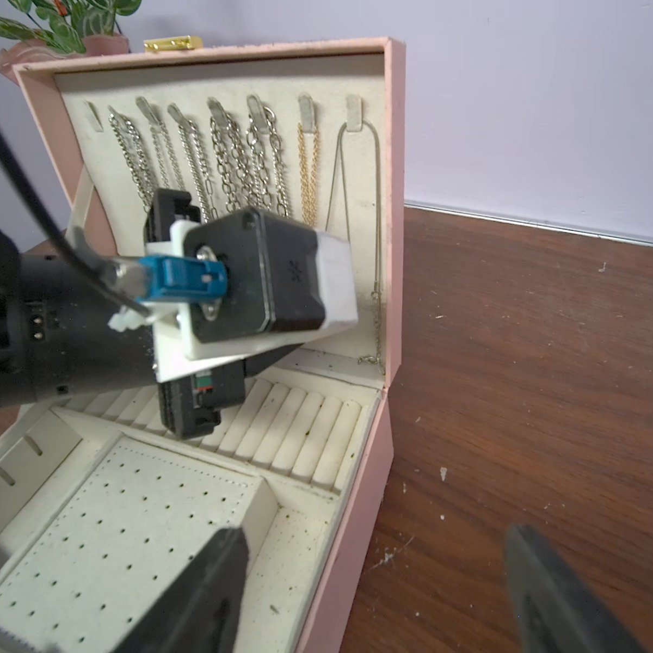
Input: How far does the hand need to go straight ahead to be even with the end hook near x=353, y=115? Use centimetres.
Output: ~13.5 centimetres
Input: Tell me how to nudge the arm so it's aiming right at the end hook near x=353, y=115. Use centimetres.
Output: 0.5 centimetres to the left, 9.5 centimetres up
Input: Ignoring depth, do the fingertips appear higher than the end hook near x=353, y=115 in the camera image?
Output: no
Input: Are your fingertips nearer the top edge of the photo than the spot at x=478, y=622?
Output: yes
